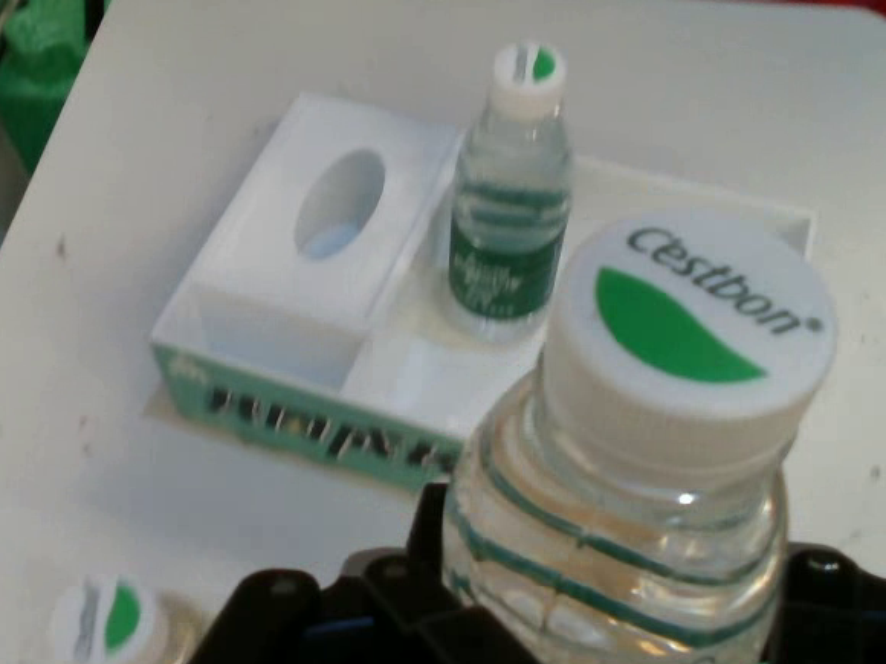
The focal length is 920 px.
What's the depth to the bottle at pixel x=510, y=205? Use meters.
0.439 meters.
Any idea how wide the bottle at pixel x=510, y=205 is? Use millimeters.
56 millimeters.
